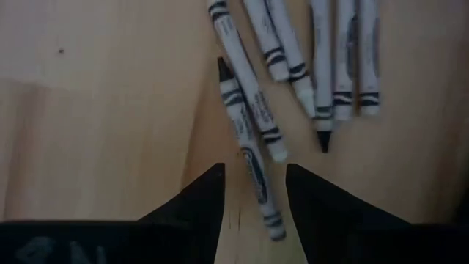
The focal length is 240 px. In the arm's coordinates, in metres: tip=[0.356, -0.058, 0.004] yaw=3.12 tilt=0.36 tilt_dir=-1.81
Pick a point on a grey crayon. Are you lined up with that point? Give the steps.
Grey crayon: pixel (249, 149)
Going straight down, the gripper lands at: (256, 174)
Gap right in the picture ≈ -0.003 m
Gap up in the picture ≈ 0.011 m
Picture right, in the arm's axes = (cos(yaw), sin(yaw)) = (cos(3.12), sin(3.12)) = (-1.000, 0.022)
Picture up, in the arm's axes = (-sin(yaw), cos(yaw)) = (-0.022, -1.000)
Move = gap right × picture right + gap up × picture up = -0.003 × (-1.000, 0.022) + 0.011 × (-0.022, -1.000) = (0.003, -0.011) m
Goal = tip + move = (0.356, -0.058) + (0.003, -0.011) = (0.359, -0.069) m
Distance to move = √(0.003² + (-0.011)²) = 0.011 m
Lined up (within 0.02 m)? 0.011 < 0.02, so yes
